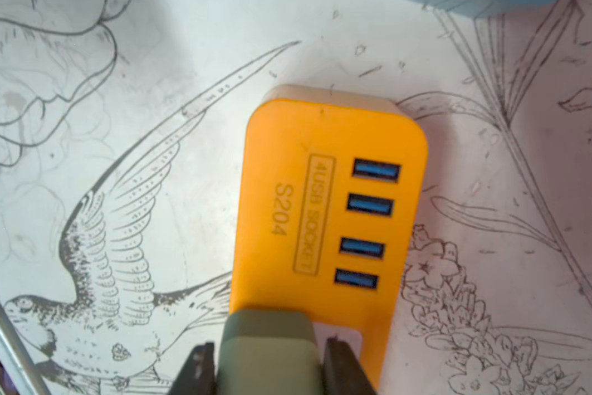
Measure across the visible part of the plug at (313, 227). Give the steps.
Actual size ~ 5.0 cm
Edges: (238, 212), (408, 248)
Size in pixels = sqrt((408 - 238)**2 + (248 - 212)**2) = 174 px
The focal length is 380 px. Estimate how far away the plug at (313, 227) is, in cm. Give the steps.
Distance from the camera = focal length * actual size / size in pixels = 380 * 5.0 / 174 = 10.9 cm
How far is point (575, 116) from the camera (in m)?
0.120
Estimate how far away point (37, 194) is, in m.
0.150
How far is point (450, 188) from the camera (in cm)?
13.0
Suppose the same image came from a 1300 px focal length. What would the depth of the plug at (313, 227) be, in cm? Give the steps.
Distance from the camera = focal length * actual size / size in pixels = 1300 * 5.0 / 174 = 37.4 cm
